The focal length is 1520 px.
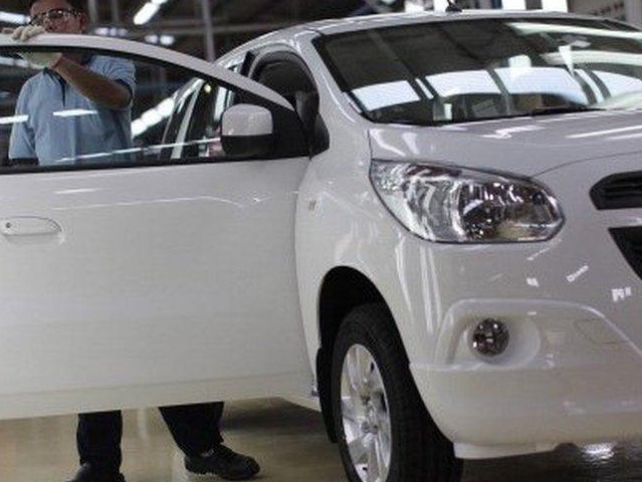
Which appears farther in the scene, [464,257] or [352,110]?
[352,110]

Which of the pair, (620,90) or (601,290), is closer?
(601,290)

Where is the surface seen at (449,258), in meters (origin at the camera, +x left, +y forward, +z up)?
(-0.31, 3.65, -0.04)

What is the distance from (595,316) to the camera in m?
3.57

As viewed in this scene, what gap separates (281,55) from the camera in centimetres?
502

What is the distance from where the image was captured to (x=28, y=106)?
16.7 ft

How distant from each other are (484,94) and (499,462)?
1.32m

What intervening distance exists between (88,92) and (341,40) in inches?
32.6

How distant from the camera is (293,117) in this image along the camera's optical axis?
448 centimetres

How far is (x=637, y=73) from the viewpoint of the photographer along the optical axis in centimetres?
467

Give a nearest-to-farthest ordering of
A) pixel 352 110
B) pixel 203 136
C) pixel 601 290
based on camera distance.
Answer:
pixel 601 290 < pixel 352 110 < pixel 203 136

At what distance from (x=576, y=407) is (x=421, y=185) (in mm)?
671

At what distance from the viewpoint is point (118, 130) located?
5069mm

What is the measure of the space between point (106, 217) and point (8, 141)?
0.58 metres

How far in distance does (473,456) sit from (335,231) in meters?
0.75

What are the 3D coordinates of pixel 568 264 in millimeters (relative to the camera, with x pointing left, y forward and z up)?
(-586, 3587, -55)

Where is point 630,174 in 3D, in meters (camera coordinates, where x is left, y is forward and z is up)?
(-0.75, 3.66, 0.16)

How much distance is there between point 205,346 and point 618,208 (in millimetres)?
1415

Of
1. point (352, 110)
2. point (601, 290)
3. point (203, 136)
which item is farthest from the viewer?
point (203, 136)

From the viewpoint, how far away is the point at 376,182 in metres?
3.96

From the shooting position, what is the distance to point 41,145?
4992 mm

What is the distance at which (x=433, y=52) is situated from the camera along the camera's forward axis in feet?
15.4

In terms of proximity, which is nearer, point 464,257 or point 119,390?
point 464,257
